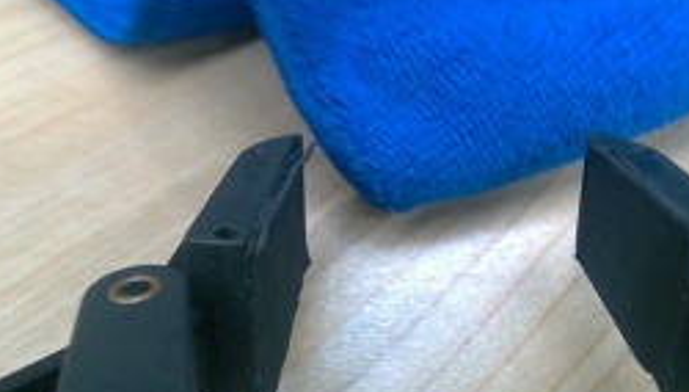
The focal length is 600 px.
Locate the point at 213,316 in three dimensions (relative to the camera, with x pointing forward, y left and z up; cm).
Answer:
(7.3, 1.5, -1.4)

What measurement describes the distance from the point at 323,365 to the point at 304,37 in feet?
0.202

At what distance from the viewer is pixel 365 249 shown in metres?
0.120

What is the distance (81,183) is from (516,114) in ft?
0.297

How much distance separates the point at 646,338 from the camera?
0.256 feet

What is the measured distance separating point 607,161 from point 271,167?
0.049 metres

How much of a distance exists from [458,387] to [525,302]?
0.021m

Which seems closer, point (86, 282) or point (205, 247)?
point (205, 247)

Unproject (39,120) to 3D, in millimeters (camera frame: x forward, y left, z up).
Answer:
(136, 68, 17)

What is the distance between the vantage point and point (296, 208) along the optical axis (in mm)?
90

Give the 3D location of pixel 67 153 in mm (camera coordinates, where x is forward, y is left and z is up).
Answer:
(132, 60, 9)

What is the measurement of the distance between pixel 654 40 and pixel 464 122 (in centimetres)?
5.0

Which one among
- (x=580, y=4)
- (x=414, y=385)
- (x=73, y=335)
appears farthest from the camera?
(x=580, y=4)

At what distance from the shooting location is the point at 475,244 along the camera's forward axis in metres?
0.120

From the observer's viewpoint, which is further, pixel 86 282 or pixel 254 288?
pixel 86 282

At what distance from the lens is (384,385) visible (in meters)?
0.110

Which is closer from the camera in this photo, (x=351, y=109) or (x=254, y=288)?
(x=254, y=288)

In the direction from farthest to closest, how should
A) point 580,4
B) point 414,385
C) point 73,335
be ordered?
point 580,4
point 414,385
point 73,335

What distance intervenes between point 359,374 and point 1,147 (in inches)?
3.58

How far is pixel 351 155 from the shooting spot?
0.114 m

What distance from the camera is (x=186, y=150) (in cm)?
13.2

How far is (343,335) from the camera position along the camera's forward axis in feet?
0.373

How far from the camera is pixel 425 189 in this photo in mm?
117
